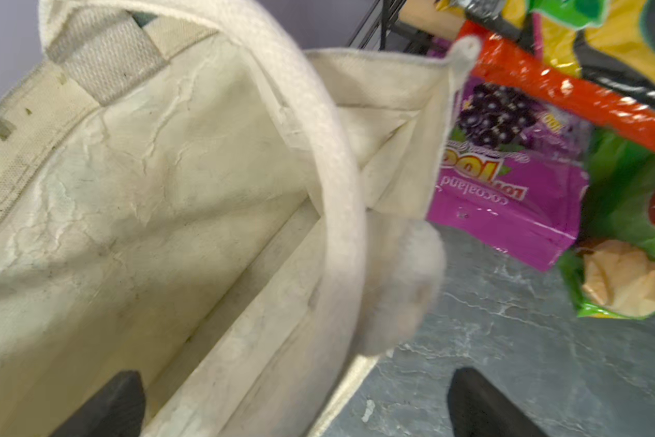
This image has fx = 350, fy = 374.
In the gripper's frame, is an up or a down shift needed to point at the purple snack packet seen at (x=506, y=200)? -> down
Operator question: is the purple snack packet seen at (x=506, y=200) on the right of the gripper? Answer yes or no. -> yes
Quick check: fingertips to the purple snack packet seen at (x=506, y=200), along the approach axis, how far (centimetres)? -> roughly 15.1 centimetres
